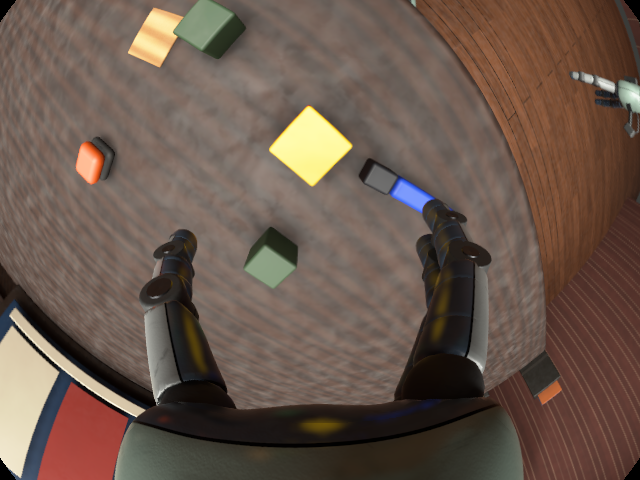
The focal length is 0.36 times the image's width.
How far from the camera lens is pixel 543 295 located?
44.8 cm

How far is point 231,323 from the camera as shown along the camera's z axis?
39.9 cm

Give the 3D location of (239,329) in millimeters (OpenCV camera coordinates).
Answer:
(-155, 172, 409)

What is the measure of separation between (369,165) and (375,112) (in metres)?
0.07

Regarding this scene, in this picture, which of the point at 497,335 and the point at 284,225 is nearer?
the point at 284,225

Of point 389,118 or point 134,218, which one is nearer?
point 389,118

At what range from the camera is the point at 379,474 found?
0.02 meters

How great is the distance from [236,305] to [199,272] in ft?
0.28

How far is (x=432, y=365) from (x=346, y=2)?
1.029 ft

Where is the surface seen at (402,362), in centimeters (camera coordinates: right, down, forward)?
(20.9, 31.0, 50.9)

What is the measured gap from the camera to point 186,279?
0.09 m

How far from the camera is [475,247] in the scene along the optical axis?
2.90 inches

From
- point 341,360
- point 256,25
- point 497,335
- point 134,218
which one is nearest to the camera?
point 256,25

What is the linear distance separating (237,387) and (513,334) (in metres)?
0.88

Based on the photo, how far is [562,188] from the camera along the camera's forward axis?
1.36 metres

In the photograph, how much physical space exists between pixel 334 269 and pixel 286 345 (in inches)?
8.48

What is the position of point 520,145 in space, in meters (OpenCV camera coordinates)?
(1.511, -0.712, 1.195)

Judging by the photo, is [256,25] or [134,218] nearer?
[256,25]

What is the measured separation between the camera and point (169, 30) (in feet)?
0.51

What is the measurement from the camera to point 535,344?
63.6 centimetres

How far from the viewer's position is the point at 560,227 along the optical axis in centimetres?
159.5

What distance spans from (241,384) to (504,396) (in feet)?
12.60

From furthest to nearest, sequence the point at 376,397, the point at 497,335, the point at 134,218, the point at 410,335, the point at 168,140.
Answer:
the point at 376,397, the point at 497,335, the point at 410,335, the point at 134,218, the point at 168,140
